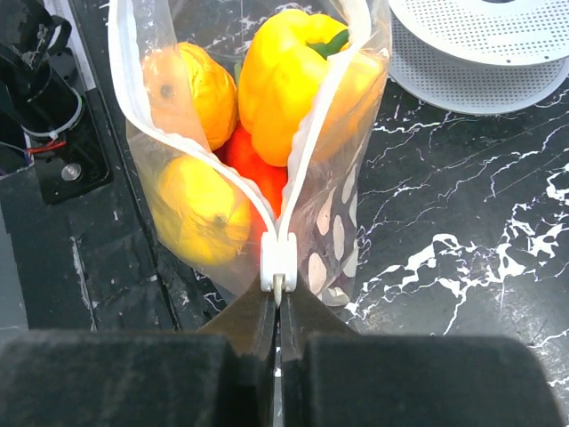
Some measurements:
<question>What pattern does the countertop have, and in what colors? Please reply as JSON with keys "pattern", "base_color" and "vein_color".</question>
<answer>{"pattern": "marbled veins", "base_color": "black", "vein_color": "white"}</answer>
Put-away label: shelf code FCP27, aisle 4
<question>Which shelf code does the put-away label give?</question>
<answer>FCP27</answer>
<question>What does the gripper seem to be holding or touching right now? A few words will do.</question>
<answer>The white slider on a clear bag</answer>
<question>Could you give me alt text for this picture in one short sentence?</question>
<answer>A robot gripper at the slider of a clear bag of colorful produce on a dark marbled surface.</answer>
<question>Let me check the distance from the yellow pepper @ (288, 76) to the zipper @ (277, 262). I need it in centimeters.</question>
<answer>12</answer>
